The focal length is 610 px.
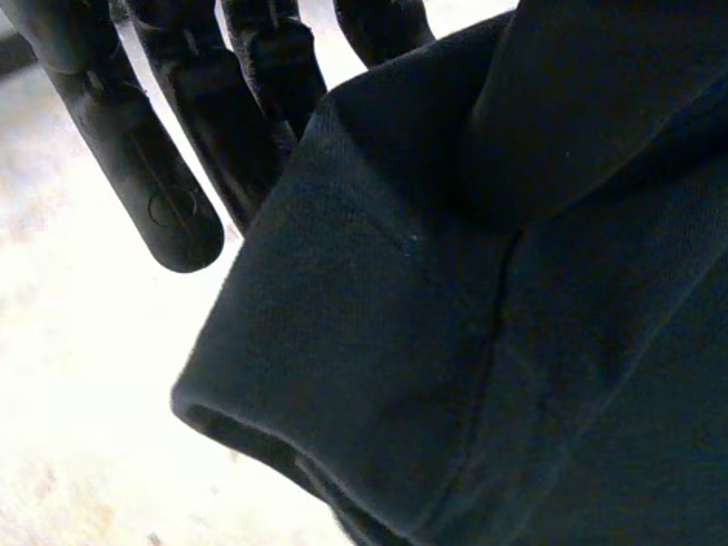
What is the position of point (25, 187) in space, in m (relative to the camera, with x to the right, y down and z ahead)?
(-0.535, -0.135, 0.934)

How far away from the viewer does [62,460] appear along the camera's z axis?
0.612 meters

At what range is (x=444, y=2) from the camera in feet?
3.557

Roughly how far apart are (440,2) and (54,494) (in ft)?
3.192

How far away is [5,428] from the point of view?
64.8cm

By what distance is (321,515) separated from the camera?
0.534 meters

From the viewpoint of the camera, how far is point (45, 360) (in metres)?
0.702

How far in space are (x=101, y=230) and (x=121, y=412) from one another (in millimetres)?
309

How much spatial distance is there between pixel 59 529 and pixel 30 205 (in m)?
0.531

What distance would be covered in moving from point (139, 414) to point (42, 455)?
0.350 ft

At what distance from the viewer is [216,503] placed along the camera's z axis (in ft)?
1.829

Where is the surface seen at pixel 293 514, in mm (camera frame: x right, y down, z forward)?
(-63, 215, 540)

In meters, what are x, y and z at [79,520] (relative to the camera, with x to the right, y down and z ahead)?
(-0.270, 0.235, 0.568)

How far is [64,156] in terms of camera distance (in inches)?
38.34

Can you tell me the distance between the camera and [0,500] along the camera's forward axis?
59.4 centimetres

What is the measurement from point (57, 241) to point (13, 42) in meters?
0.602

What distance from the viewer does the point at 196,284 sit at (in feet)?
2.436

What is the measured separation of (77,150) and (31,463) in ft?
1.819
